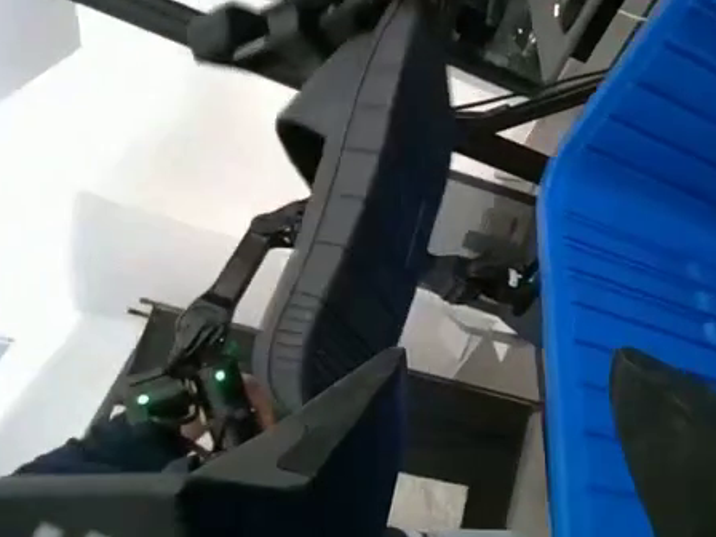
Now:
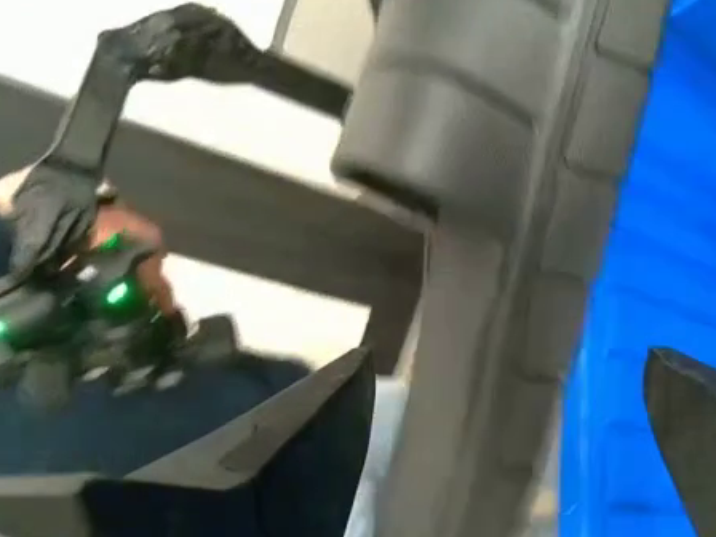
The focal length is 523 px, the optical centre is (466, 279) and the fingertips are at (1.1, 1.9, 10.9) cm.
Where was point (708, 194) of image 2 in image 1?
[667, 254]
